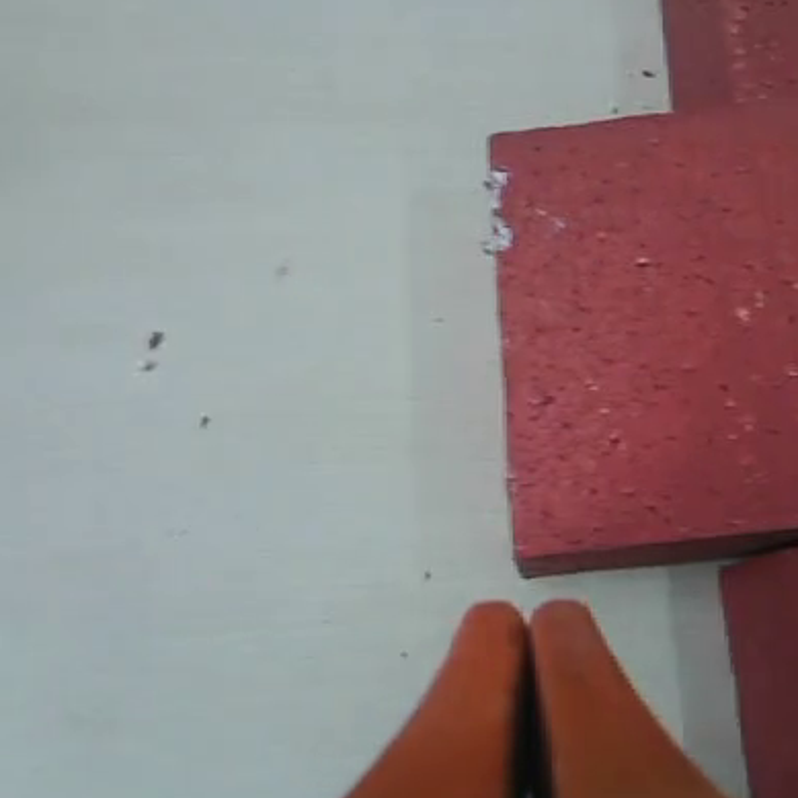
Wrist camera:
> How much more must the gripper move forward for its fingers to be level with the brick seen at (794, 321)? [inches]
Roughly 6.7in ahead of the tips.
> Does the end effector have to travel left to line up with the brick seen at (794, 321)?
No
